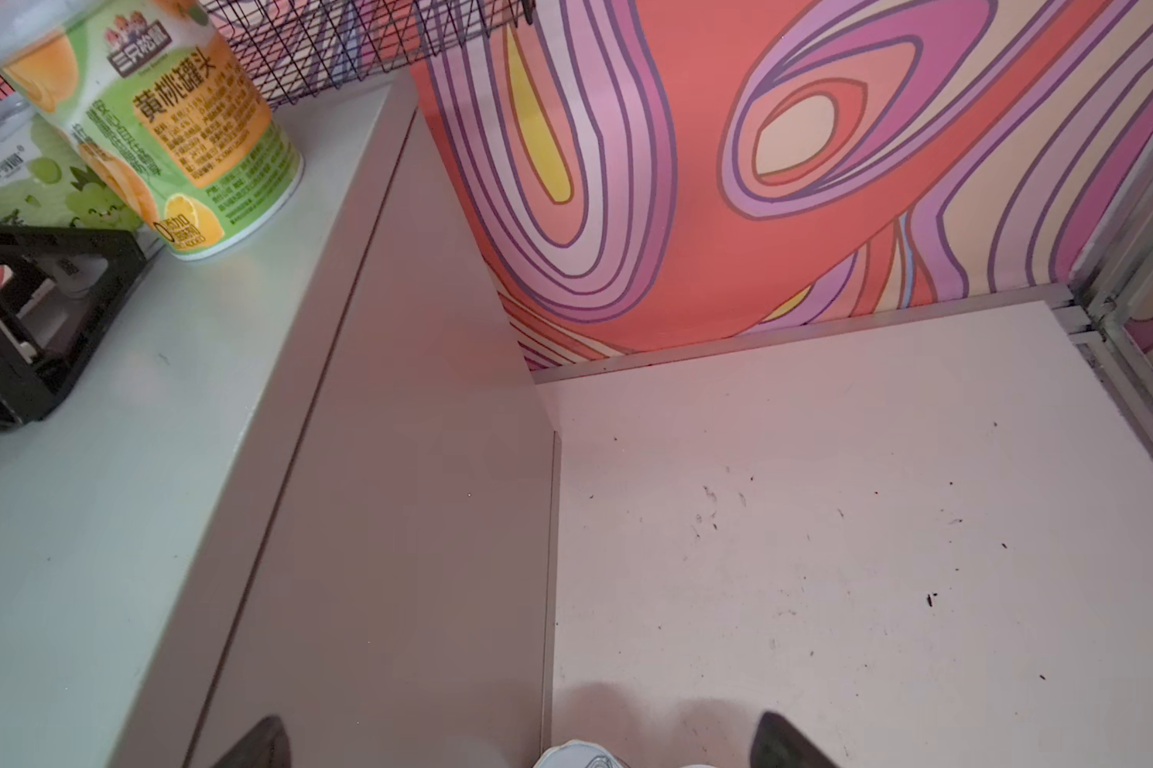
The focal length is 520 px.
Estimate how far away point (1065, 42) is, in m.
0.356
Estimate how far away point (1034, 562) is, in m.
0.368
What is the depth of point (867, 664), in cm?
36.8
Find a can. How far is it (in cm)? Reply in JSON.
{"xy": [121, 59], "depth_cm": 17.9}
